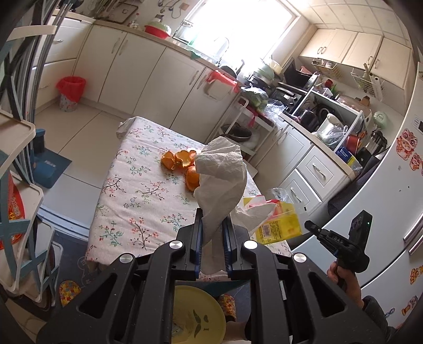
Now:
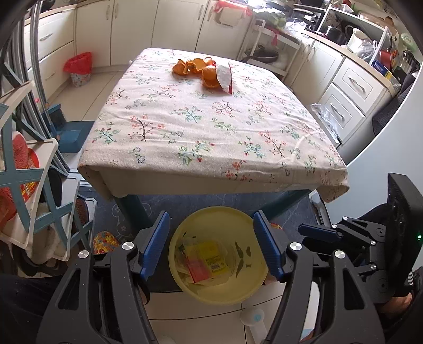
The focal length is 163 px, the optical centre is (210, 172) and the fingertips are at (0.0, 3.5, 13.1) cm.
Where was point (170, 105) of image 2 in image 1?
[161, 211]
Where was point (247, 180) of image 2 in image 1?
[215, 280]
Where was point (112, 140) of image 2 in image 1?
[118, 243]
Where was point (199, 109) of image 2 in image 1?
[183, 218]
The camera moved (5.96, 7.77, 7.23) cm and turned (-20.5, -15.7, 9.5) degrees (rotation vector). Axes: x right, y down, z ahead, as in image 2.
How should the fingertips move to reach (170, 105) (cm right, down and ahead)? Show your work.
Match in image 1: (161, 211)
Lens distortion: too large to triangulate
Depth by eye ≈ 24.2 cm
Right of the camera ≈ -6.4 cm
Down from the camera ≈ -10.7 cm
From the fingertips = (right, down, depth) - fingertips = (-6.4, -10.7, 24.2) - (0.0, 3.5, 13.1) = (-6.4, -14.2, 11.1) cm
Between the fingers? no
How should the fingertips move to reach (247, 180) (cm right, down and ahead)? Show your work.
Match in image 1: (215, 280)
Lens distortion: too large to triangulate
Depth by eye ≈ 20.4 cm
Right of the camera = (x - centre x) × depth / focal length = (247 - 210) × 20.4 / 163 = 4.6 cm
Down from the camera = (y - centre y) × depth / focal length = (180 - 172) × 20.4 / 163 = 1.0 cm
From the fingertips = (right, down, depth) - fingertips = (4.6, 1.0, 20.4) - (0.0, 3.5, 13.1) = (4.6, -2.5, 7.3) cm
Between the fingers? no
